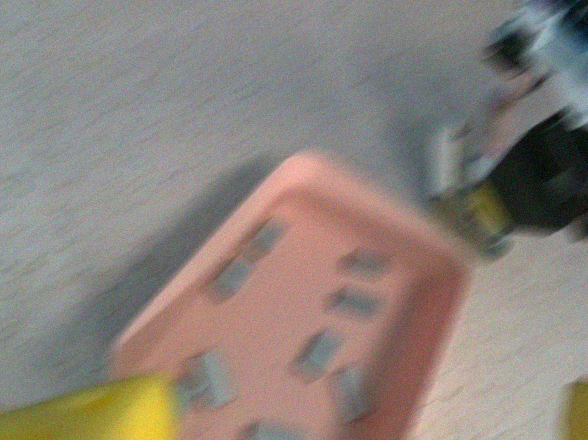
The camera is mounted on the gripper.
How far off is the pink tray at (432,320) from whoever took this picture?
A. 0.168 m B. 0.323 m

B. 0.323 m

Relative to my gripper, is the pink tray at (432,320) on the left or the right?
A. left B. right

B. right

